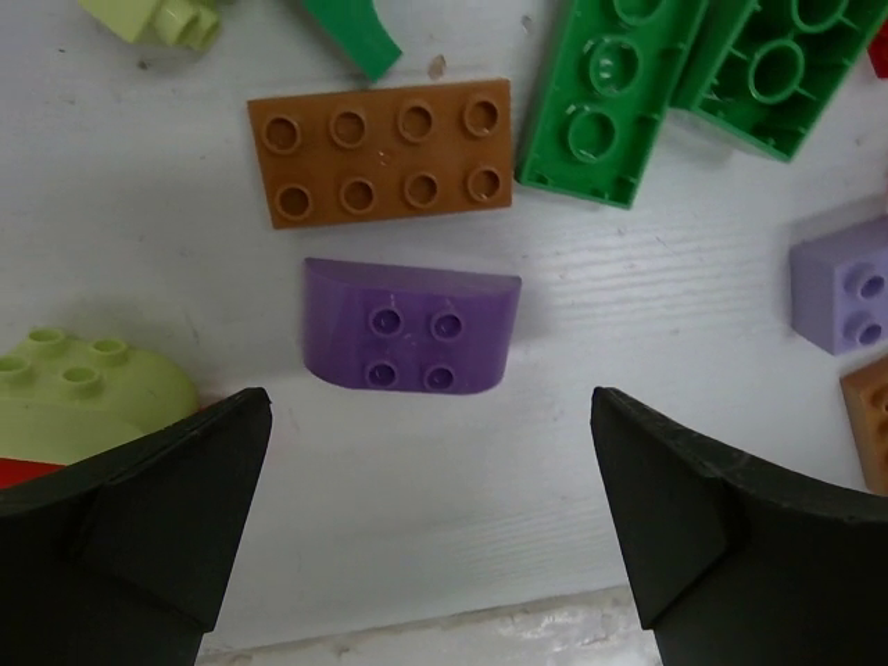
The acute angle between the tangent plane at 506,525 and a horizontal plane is 0°.
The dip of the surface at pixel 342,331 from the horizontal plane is 30°.
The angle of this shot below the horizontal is 64°.
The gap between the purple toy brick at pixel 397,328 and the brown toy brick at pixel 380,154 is 0.011 m.
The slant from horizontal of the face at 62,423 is 1°.
